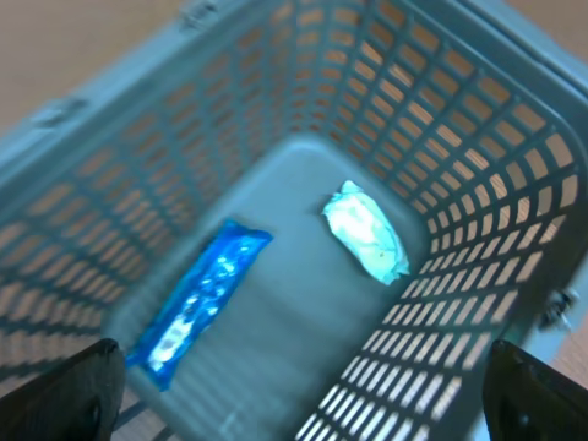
Prompt: To push the blue packet at (211, 281) away from the pale mint packet at (360, 226), should I put my hand on the right or left side of the blue packet at (211, 281), as seen from the camera?
Response: right

Prompt: If I'm looking into the lens and want the pale mint packet at (360, 226) moved next to the blue packet at (211, 281), do I move it to my right or left?
Response: right

